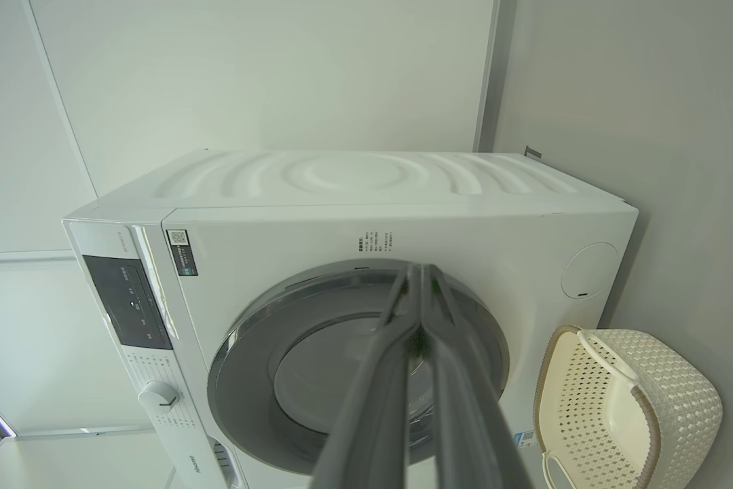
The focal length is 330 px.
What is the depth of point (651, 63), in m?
0.49
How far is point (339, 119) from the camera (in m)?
0.89
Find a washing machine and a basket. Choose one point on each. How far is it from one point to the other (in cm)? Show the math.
Washing machine: pixel (243, 252), depth ≈ 41.5 cm
Basket: pixel (627, 413), depth ≈ 52.5 cm
Offset across the image ≈ 62.0 cm
Depth offset = 52.5 - 41.5 = 11.0 cm
Straight-line distance = sqrt(offset across the image^2 + depth offset^2) = sqrt(62.0^2 + 11.0^2) = 63.0 cm
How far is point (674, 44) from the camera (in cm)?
45.0
